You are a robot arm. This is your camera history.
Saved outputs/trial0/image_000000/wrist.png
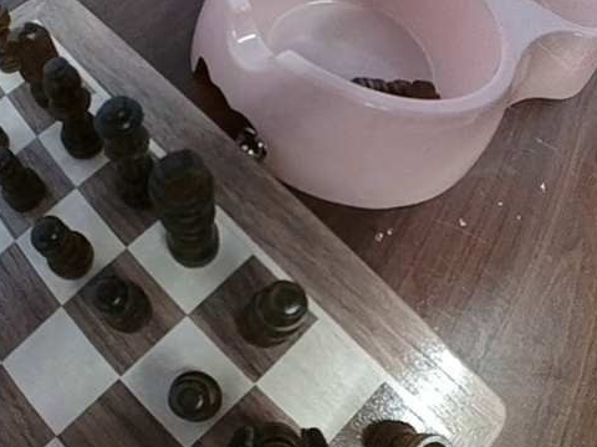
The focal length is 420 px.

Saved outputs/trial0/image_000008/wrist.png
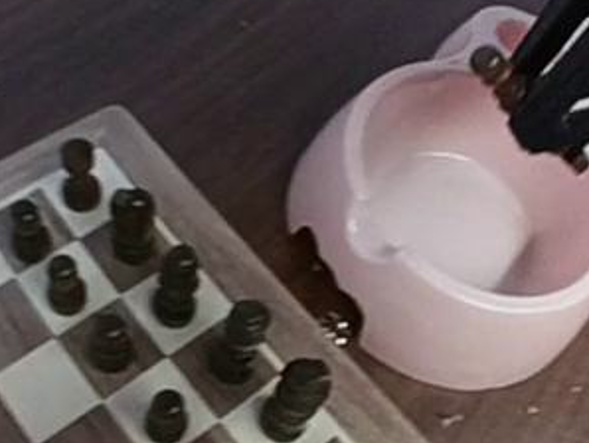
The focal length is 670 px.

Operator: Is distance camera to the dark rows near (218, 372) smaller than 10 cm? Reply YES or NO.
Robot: NO
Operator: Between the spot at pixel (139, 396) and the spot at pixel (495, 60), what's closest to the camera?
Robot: The spot at pixel (495, 60), it seems.
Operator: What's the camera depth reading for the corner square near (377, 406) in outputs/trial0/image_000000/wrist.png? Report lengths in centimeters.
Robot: Depth: 12.8 cm.
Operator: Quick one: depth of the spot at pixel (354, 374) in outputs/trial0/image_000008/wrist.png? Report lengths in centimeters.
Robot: It's 25.0 cm away.
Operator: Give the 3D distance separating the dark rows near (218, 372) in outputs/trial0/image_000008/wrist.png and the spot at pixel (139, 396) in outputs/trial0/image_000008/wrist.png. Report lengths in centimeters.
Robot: About 3.0 cm, straight-line.
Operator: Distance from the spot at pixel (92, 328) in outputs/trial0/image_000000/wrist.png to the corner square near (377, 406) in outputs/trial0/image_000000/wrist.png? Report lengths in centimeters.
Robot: I get 9.6 cm.
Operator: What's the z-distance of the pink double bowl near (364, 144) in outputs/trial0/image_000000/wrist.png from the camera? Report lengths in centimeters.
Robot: Looks like 15.0 cm.
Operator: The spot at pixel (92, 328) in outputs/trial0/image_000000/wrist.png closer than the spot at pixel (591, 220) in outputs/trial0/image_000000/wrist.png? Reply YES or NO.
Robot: YES
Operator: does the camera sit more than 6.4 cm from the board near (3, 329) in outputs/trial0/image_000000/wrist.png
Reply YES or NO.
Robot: YES
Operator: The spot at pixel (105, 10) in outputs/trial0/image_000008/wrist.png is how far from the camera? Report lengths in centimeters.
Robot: 36.6 cm or so.
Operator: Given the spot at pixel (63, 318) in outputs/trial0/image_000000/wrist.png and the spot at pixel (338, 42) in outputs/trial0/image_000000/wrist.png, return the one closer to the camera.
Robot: The spot at pixel (63, 318) in outputs/trial0/image_000000/wrist.png is the nearer one.
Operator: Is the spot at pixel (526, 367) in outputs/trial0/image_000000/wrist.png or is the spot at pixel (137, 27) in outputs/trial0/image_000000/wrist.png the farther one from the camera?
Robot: Looks like the spot at pixel (137, 27) in outputs/trial0/image_000000/wrist.png.
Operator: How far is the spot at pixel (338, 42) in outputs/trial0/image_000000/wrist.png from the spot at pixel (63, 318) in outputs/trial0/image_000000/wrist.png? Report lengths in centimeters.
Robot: About 18.5 cm apart.
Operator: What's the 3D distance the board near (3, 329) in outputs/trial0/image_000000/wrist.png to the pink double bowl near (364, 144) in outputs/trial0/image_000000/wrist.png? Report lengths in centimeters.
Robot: Roughly 14.3 cm in a straight line.
